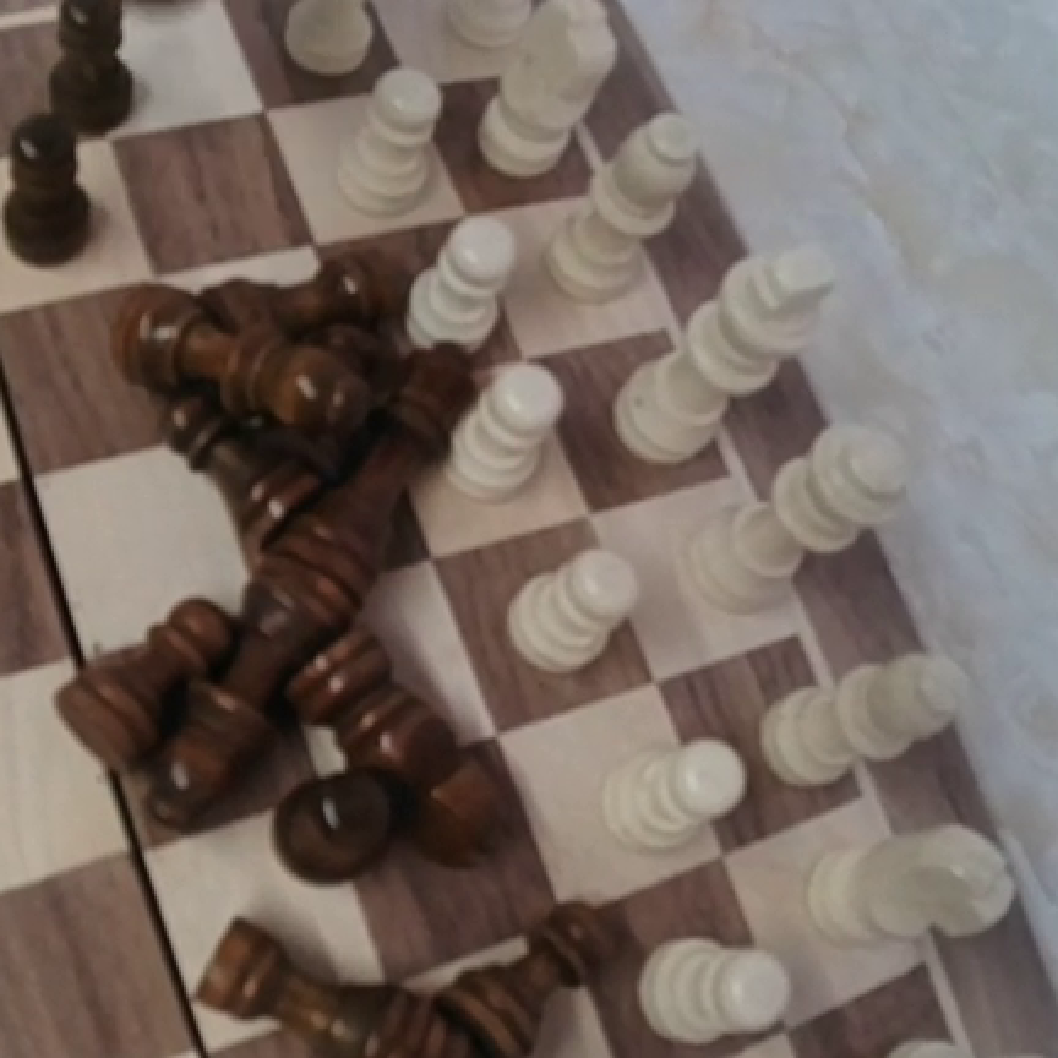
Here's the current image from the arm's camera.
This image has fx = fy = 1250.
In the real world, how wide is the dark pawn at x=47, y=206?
Around 1.1 centimetres

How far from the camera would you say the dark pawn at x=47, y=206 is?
Around 19.3 centimetres

